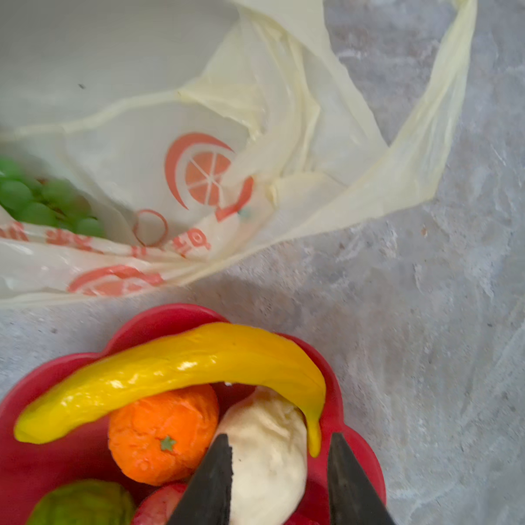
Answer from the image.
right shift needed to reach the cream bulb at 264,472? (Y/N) N
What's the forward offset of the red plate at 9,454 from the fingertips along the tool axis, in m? approximately 0.045 m
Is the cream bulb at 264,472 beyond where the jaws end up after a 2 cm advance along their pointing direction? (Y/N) Y
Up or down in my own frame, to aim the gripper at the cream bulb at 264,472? down
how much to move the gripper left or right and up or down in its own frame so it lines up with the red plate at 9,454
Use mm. left 159 mm, down 74 mm
